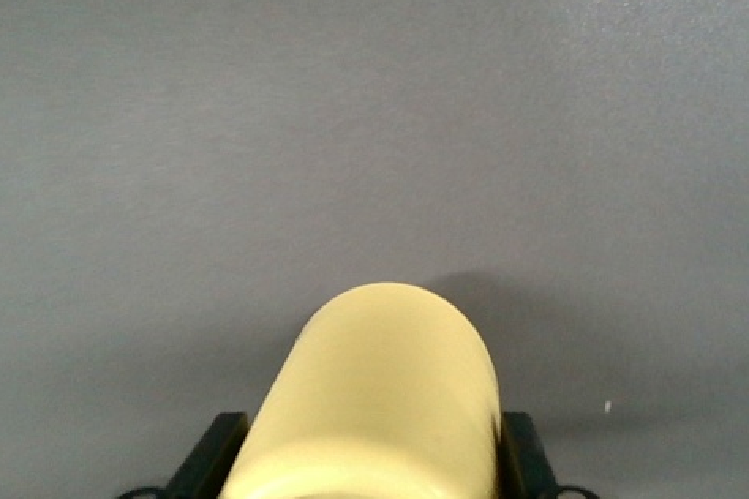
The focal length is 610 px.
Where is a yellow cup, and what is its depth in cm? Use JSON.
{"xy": [359, 498], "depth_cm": 11.0}
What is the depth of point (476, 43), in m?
0.211
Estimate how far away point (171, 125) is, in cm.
22.5
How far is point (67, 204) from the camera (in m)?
0.233
